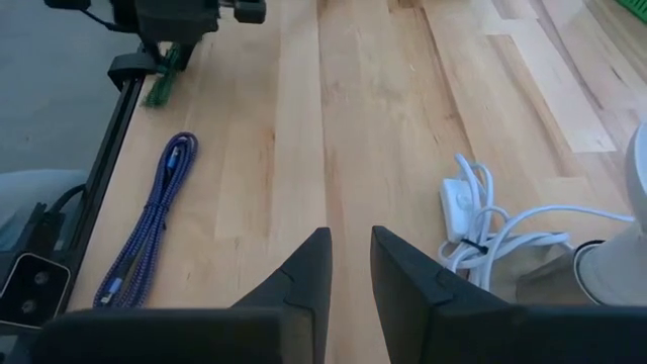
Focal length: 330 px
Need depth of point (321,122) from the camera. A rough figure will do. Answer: 325mm
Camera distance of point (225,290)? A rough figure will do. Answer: 244mm
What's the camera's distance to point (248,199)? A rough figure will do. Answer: 283mm
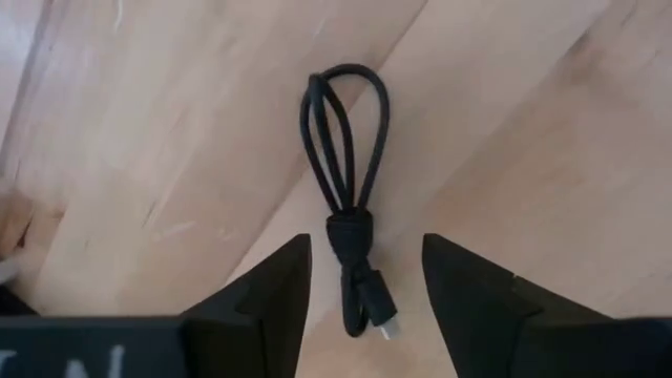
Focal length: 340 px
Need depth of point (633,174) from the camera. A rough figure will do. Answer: 118mm
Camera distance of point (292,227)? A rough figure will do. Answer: 154mm
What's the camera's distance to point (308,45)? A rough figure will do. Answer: 130mm
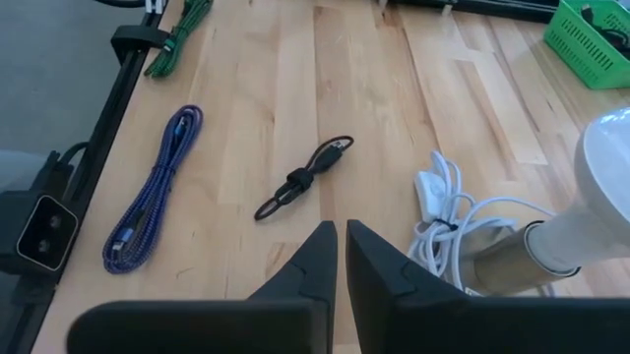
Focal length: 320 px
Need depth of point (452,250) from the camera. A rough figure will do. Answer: 247mm
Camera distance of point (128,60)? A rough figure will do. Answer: 357mm
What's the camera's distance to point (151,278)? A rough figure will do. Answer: 241mm
